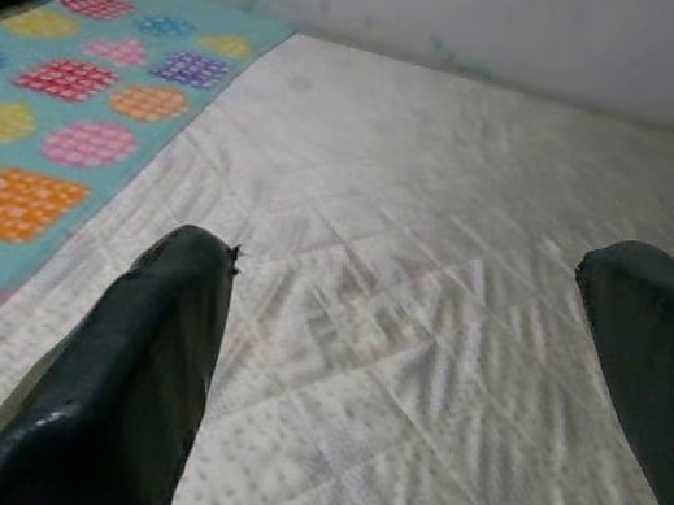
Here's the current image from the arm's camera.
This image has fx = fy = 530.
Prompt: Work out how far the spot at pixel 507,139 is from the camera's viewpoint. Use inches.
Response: 42.3 inches, roughly.

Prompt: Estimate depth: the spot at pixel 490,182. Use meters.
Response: The camera is 0.928 meters from the spot at pixel 490,182.

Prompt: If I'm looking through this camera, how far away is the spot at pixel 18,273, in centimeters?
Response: Looks like 60.9 centimeters.

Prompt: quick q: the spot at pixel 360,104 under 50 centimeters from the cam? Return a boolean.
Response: false

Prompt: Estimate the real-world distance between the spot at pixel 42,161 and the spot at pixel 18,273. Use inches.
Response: My estimate is 9.4 inches.

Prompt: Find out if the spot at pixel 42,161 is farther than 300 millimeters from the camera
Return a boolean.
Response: true

